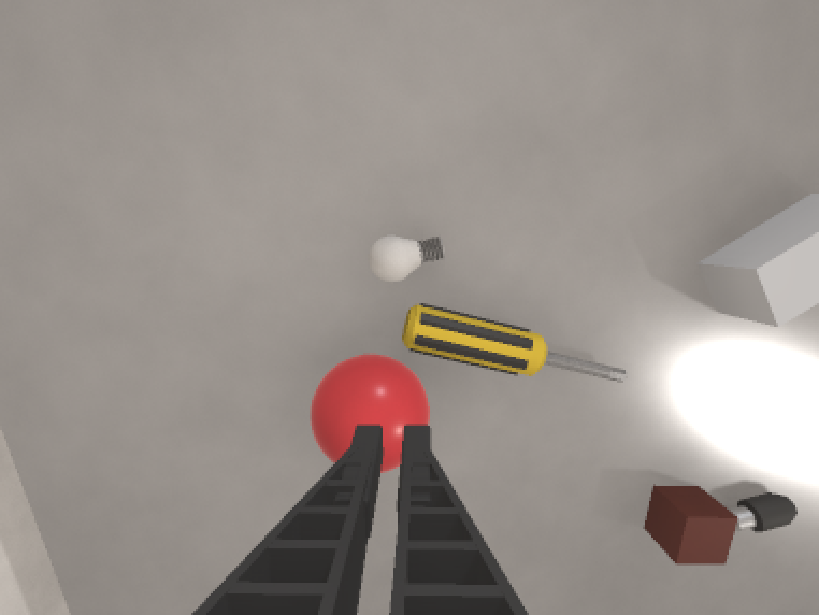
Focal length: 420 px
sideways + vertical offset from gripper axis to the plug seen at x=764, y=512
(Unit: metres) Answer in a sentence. Translate 0.221 metres right and 0.112 metres down.
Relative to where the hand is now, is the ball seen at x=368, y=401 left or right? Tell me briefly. Hmm, left.
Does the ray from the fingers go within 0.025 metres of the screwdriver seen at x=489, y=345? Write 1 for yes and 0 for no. 0
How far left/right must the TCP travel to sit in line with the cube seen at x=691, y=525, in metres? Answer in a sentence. It's 0.163 metres right.
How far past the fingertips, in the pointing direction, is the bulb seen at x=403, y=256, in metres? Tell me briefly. 0.085 metres.
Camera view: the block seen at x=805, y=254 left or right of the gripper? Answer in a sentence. It's right for the block seen at x=805, y=254.
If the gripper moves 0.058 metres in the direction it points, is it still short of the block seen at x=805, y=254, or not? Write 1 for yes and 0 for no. 1
